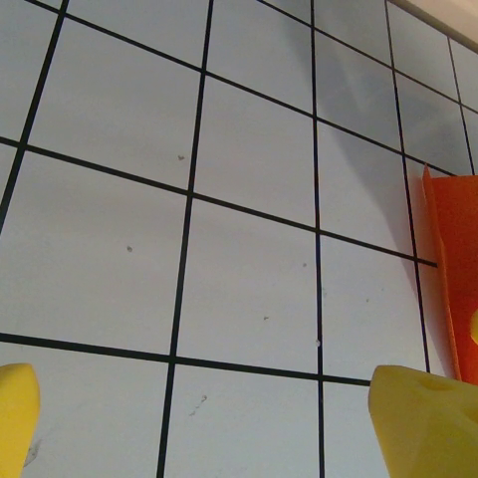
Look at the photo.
Prompt: Align with the orange paper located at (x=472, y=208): left or right?
Response: Right

Prompt: How much reach is still needed along the approach axis to get level with the orange paper?
Response: Roughly 0.245 meters

